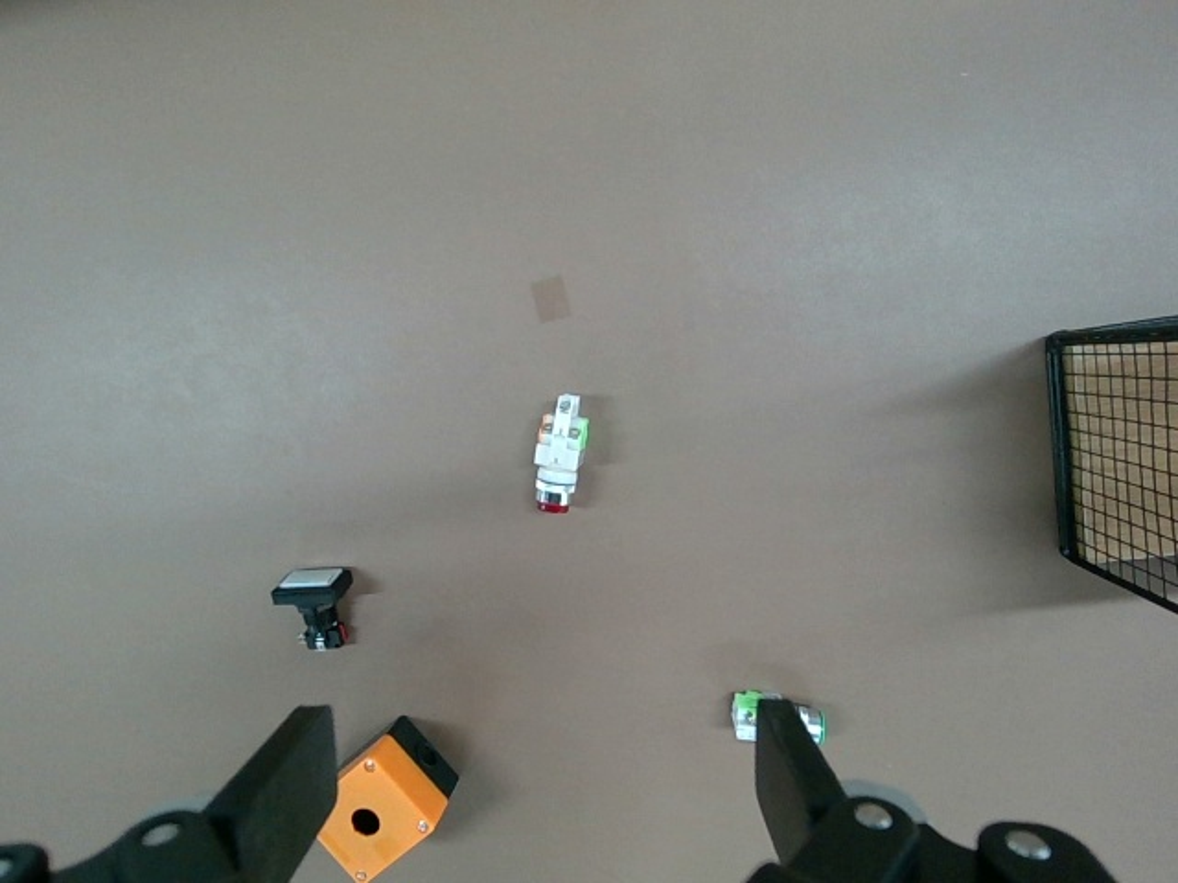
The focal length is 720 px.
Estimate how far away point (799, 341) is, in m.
0.498
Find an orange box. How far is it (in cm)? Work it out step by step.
Location: (387, 801)
Edges: (349, 762), (418, 843)
Apparent span = √((418 − 349)² + (843 − 762)²) = 106 px
True span ≈ 7.7 cm
Depth = focal length × true span ÷ apparent span = 720 × 7.7 ÷ 106 = 52.3 cm
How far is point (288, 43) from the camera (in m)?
0.505
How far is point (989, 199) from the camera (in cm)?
47.3
